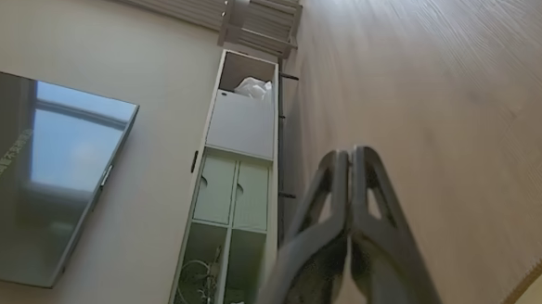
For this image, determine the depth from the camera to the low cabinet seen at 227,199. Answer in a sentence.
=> The low cabinet seen at 227,199 sits 1.888 meters from the camera.
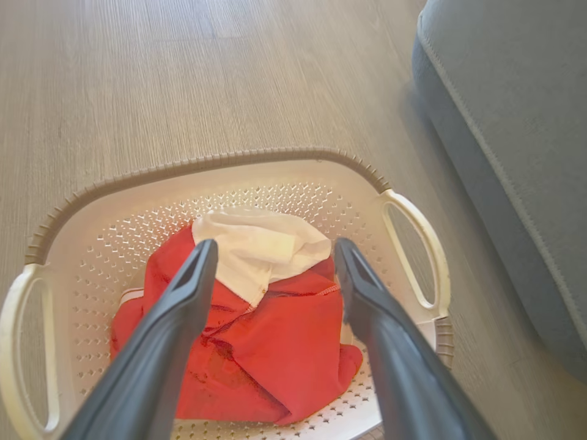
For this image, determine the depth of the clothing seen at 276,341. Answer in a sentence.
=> The clothing seen at 276,341 sits 0.276 meters from the camera.
